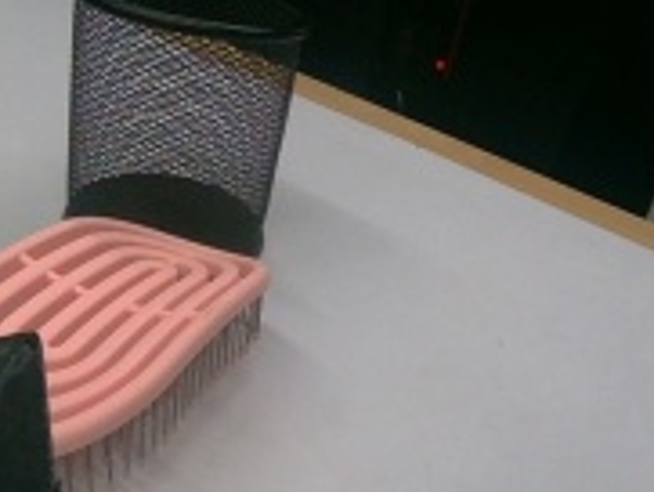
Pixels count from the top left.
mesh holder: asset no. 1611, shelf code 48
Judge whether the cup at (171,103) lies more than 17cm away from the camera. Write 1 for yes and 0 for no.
1
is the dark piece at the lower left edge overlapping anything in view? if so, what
yes, the pink brush
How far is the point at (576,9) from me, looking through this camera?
173.0cm
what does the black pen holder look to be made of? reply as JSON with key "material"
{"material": "metal mesh"}
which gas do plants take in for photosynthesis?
carbon dioxide
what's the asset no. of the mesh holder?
1611
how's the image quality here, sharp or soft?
soft and a bit grainy
